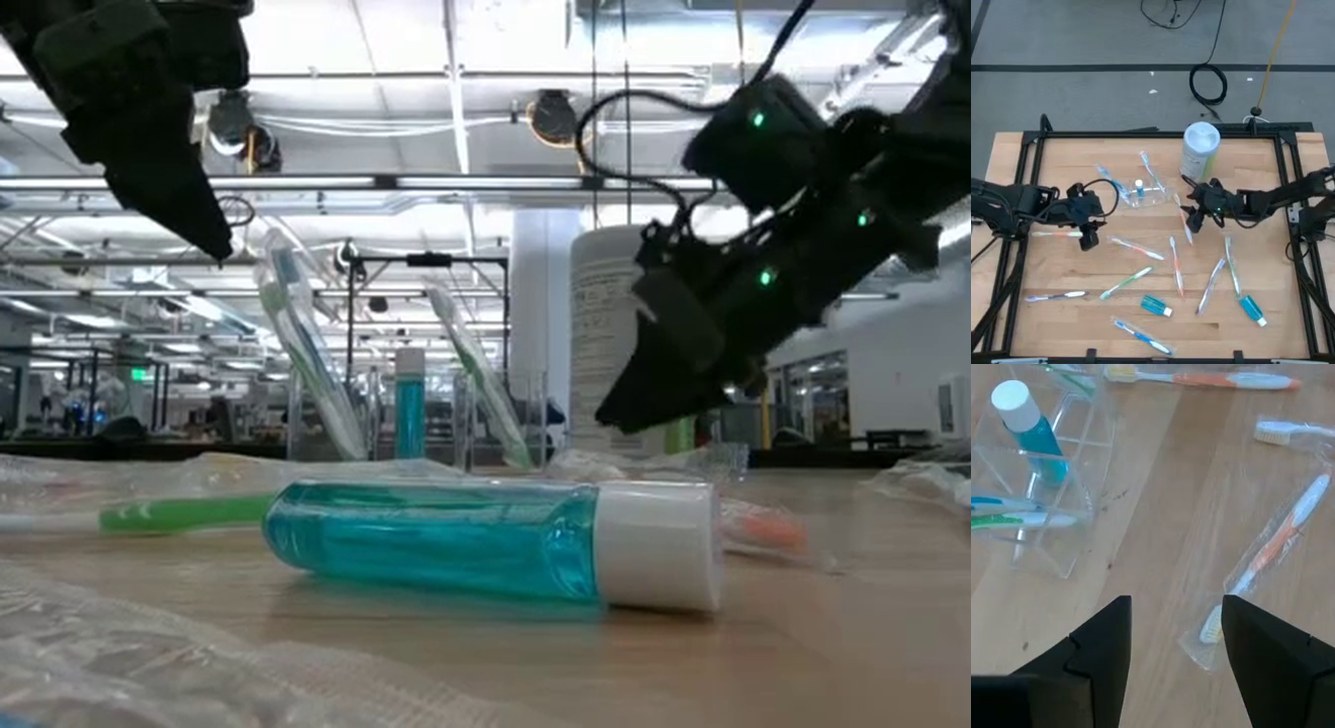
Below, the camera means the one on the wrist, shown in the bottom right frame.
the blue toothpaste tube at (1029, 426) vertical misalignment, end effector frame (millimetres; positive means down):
-58
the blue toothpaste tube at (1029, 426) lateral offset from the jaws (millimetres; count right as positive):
-83
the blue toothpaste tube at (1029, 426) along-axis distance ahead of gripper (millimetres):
121
